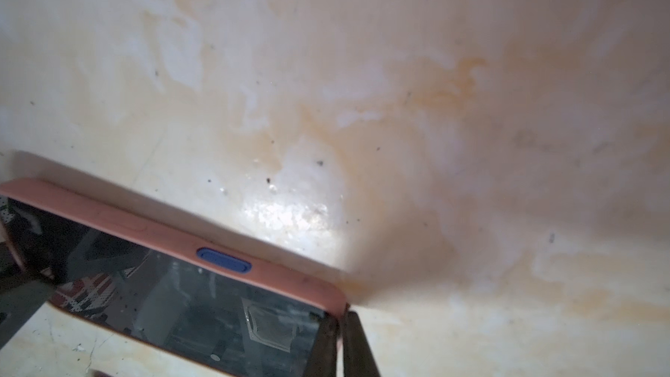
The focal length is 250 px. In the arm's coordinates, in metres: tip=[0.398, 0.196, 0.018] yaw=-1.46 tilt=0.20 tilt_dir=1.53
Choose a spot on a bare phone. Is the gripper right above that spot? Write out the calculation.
Bare phone: pixel (221, 307)
Where the gripper would land: (341, 308)
Offset right in the image: about -0.050 m
Offset up in the image: about -0.001 m
Image right, in the arm's axes = (cos(yaw), sin(yaw)) = (cos(-1.46), sin(-1.46)) = (0.111, -0.994)
Image up, in the arm's axes = (-sin(yaw), cos(yaw)) = (0.994, 0.111)
Move = offset right * image right + offset up * image up = -0.050 * (0.111, -0.994) + (-0.001) * (0.994, 0.111) = (-0.007, 0.050) m
Target = tip + move = (0.398, 0.196) + (-0.007, 0.050) = (0.391, 0.246) m
Distance to move = sqrt((-0.007)^2 + 0.050^2) = 0.050 m
Lined up (within 0.02 m)? 0.050 >= 0.02, so no
